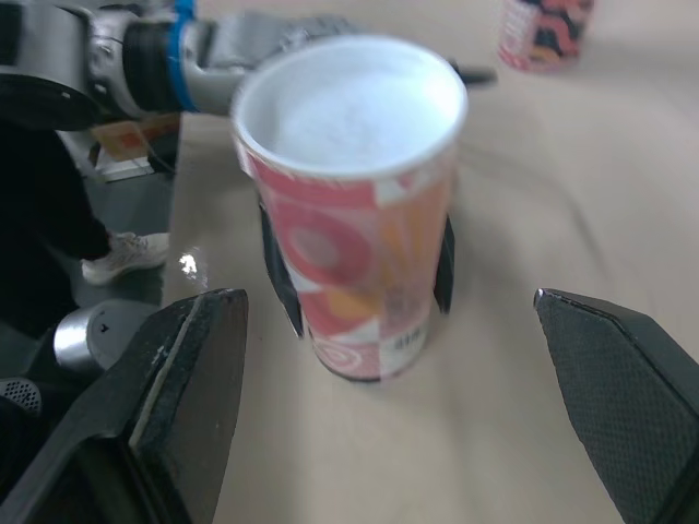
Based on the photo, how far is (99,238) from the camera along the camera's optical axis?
1036 mm

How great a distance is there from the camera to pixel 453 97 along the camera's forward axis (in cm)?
12.4

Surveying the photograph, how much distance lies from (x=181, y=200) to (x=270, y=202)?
192 millimetres

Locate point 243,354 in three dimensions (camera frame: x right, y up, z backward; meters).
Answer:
(-0.024, -0.020, -0.095)

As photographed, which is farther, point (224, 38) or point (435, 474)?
point (224, 38)

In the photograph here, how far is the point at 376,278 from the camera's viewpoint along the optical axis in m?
0.14

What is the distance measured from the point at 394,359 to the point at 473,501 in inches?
2.56

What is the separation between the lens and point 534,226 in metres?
0.25

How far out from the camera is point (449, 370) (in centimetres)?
20.6

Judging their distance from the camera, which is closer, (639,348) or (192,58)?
(639,348)

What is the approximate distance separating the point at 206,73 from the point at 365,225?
0.606 feet

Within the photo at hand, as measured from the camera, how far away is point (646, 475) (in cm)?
6.4

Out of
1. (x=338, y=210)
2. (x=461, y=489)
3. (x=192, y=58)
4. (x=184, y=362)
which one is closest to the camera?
(x=184, y=362)

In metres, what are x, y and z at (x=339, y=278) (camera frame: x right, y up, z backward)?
(-0.004, -0.005, -0.144)

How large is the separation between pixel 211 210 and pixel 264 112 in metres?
0.17

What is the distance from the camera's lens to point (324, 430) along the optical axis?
197mm

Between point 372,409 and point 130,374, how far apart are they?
0.15 m

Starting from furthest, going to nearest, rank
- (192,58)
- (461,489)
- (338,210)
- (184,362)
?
(192,58) → (461,489) → (338,210) → (184,362)

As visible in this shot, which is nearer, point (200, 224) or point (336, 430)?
point (336, 430)

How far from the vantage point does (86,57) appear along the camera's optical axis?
25.1 centimetres

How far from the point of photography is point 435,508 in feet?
0.57

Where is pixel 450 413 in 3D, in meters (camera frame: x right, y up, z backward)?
(0.046, -0.068, -0.195)

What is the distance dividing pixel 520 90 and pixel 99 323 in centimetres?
40.4
